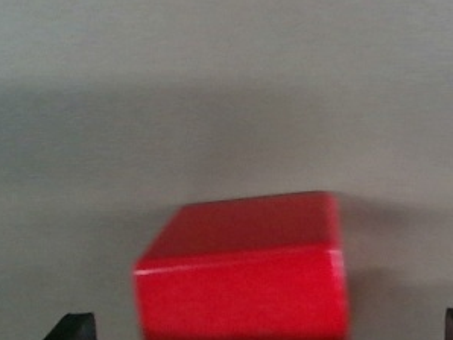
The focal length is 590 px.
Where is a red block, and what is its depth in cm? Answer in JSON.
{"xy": [248, 316], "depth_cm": 14.2}
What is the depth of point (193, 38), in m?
0.178
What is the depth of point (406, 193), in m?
0.183
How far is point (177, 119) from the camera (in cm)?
18.1
